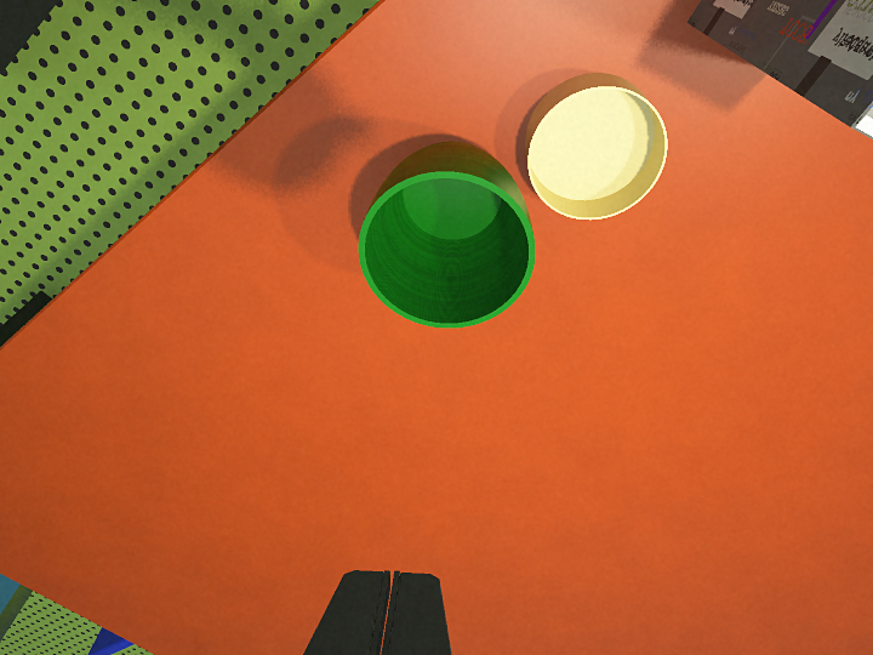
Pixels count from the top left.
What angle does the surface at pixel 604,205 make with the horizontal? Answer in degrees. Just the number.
90
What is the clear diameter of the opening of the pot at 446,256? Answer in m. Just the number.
0.100
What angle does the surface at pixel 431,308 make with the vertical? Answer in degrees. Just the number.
2
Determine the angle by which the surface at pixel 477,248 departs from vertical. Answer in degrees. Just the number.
17
